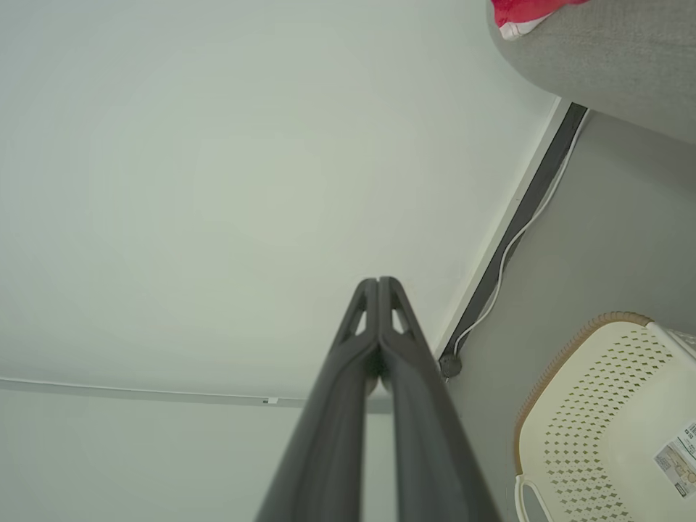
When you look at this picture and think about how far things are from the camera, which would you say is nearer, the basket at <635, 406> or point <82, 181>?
The basket at <635, 406>.
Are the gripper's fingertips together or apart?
together
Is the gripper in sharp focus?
no, it's blurry
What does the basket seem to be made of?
plastic
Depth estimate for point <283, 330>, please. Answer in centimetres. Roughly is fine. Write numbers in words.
Eighty-one centimetres.
